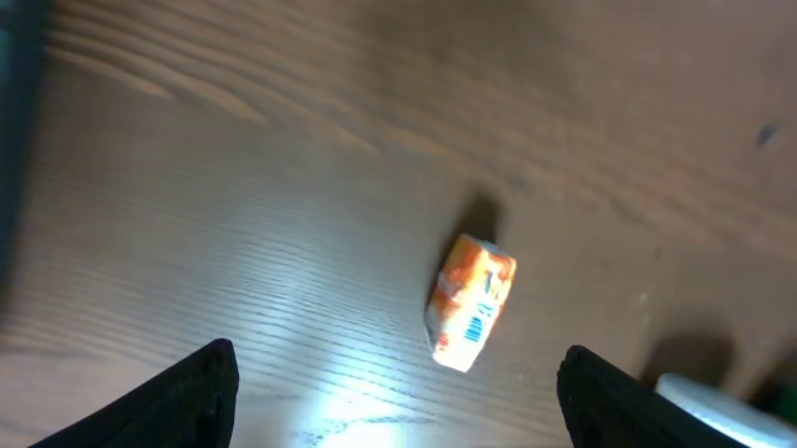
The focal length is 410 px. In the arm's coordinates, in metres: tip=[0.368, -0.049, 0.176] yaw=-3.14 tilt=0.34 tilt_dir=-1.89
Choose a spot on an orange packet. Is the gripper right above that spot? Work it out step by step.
Orange packet: pixel (477, 275)
Where the gripper would land: (369, 238)
Offset right in the image ≈ 0.061 m
Offset up in the image ≈ -0.014 m
Image right, in the arm's axes = (cos(yaw), sin(yaw)) = (cos(-3.14), sin(-3.14)) = (-1.000, -0.002)
Image up, in the arm's axes = (-sin(yaw), cos(yaw)) = (0.002, -1.000)
Move = offset right × image right + offset up × image up = 0.061 × (-1.000, -0.002) + (-0.014) × (0.002, -1.000) = (-0.061, 0.014) m
New position = tip + move = (0.368, -0.049) + (-0.061, 0.014) = (0.307, -0.035) m
Length of the move = √((-0.061)² + 0.014²) = 0.063 m
Lined up (within 0.02 m)? 0.063 ≥ 0.02, so no
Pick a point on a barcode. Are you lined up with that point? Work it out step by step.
Barcode: pixel (475, 329)
Where the gripper would land: (369, 238)
Offset right in the image ≈ 0.060 m
Offset up in the image ≈ -0.046 m
Image right, in the arm's axes = (cos(yaw), sin(yaw)) = (cos(-3.14), sin(-3.14)) = (-1.000, -0.002)
Image up, in the arm's axes = (-sin(yaw), cos(yaw)) = (0.002, -1.000)
Move = offset right × image right + offset up × image up = 0.060 × (-1.000, -0.002) + (-0.046) × (0.002, -1.000) = (-0.060, 0.046) m
New position = tip + move = (0.368, -0.049) + (-0.060, 0.046) = (0.308, -0.003) m
Length of the move = √((-0.060)² + 0.046²) = 0.076 m
Lined up (within 0.02 m)? 0.076 ≥ 0.02, so no
